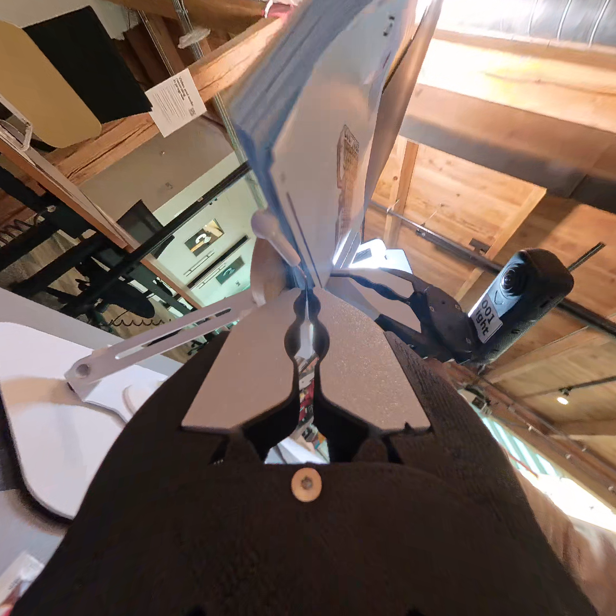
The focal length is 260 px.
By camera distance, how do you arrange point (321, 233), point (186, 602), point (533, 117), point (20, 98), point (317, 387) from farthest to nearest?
point (533, 117), point (20, 98), point (321, 233), point (317, 387), point (186, 602)

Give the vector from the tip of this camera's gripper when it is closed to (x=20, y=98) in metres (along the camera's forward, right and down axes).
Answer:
(0.772, -1.019, -0.732)

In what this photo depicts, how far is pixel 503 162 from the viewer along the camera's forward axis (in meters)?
1.620

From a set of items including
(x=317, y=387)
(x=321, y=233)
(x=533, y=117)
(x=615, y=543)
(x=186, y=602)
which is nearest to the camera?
(x=186, y=602)

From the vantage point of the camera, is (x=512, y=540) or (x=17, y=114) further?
(x=17, y=114)

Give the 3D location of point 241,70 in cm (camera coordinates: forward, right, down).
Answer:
(215.5, -55.8, -198.1)

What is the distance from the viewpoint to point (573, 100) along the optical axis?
1.350m

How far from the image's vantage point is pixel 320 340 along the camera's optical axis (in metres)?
0.099

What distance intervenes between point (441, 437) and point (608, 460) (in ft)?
20.674

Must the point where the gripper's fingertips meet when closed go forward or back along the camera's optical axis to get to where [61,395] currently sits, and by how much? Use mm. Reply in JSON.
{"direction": "forward", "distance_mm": 29}

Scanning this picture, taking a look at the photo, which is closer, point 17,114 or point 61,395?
point 61,395

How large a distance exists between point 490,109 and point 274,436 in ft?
7.662

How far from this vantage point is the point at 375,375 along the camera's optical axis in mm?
78

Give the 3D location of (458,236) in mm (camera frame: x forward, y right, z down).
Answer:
(3187, 1854, -880)

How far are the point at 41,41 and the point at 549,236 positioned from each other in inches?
137.42

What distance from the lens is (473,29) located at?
1.273 m

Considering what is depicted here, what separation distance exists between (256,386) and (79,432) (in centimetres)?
16.5

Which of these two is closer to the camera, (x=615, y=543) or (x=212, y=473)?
(x=212, y=473)

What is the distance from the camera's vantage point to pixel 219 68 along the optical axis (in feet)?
6.726

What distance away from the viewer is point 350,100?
10.4 cm

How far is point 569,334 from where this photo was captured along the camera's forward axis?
2963mm

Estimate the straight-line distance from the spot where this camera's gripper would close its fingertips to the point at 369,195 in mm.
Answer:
202

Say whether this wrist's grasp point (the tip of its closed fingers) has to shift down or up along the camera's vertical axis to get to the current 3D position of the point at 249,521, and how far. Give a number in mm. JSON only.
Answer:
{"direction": "down", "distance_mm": 46}

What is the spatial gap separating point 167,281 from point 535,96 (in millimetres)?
2365

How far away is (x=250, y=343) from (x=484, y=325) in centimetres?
22.8

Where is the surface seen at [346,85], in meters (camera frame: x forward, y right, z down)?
(0.098, 0.015, -0.084)

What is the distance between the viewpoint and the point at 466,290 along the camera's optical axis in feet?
10.671
